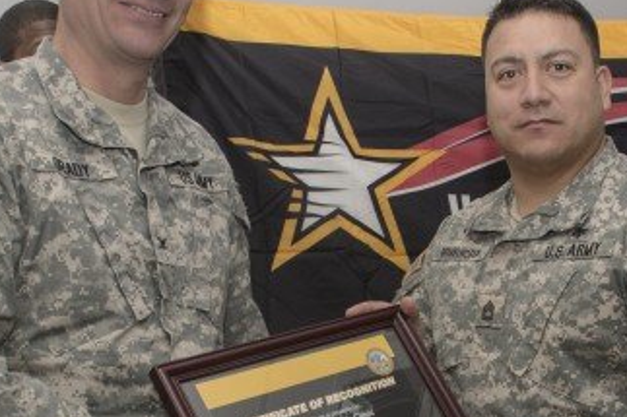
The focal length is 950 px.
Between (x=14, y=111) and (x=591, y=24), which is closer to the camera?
(x=14, y=111)

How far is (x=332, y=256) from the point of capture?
2533 mm

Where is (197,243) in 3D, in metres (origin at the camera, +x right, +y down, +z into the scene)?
(-0.17, 0.05, 1.43)

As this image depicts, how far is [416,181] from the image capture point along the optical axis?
2642 millimetres

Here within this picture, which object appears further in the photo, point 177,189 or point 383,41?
point 383,41

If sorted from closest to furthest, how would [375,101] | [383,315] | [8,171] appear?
[8,171] → [383,315] → [375,101]

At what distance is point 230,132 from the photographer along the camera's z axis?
243cm

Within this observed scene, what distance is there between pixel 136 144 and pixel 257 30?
3.74ft

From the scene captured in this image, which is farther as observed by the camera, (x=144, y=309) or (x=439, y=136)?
(x=439, y=136)

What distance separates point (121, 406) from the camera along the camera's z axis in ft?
4.28

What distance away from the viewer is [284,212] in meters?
2.48

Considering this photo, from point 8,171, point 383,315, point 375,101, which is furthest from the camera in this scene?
point 375,101

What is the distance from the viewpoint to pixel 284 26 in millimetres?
2550

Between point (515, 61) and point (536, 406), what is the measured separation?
0.58 metres

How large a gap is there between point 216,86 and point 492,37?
945 mm

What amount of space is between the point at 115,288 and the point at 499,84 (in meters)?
0.74

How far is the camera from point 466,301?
160cm

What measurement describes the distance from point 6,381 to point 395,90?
5.52 ft

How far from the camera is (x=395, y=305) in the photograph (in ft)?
5.06

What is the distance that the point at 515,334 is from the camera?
1508mm

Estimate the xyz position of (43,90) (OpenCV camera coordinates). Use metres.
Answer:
(-0.38, -0.17, 1.37)

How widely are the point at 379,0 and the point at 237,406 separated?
2195 millimetres

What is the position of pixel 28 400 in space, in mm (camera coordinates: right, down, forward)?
(-348, 235, 1170)
